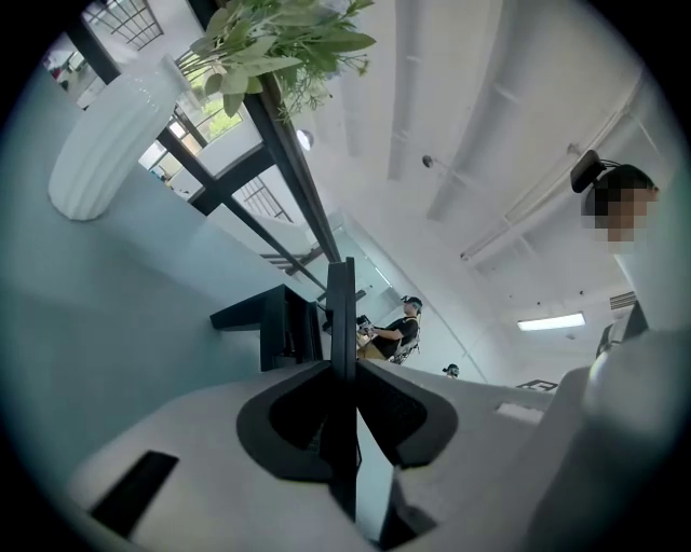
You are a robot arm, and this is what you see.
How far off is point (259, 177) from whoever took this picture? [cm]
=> The depth at point (259, 177) is 460 cm.
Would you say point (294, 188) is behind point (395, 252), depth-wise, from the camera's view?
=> No
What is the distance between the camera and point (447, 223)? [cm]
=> The distance from the camera to point (447, 223) comes out to 306 cm.
